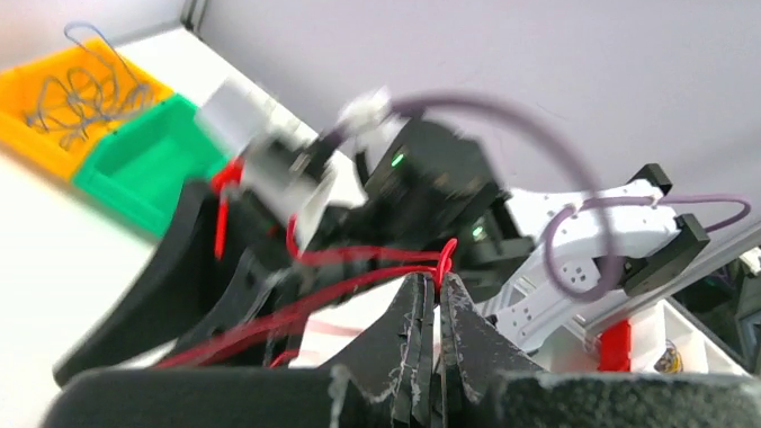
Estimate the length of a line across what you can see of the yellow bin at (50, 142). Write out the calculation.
True span ≈ 17.3 cm
Edges: (12, 146), (119, 56)
Span in the image = √((119 − 12)² + (146 − 56)²) = 140 px
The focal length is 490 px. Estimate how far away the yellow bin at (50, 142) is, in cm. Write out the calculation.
Depth = focal length × true span / span in the image = 490 × 17.3 / 140 = 60.5 cm
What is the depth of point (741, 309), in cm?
259.7
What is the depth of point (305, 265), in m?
0.24
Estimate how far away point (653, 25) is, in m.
0.69
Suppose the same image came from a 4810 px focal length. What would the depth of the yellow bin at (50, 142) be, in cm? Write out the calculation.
Depth = focal length × true span / span in the image = 4810 × 17.3 / 140 = 594.4 cm
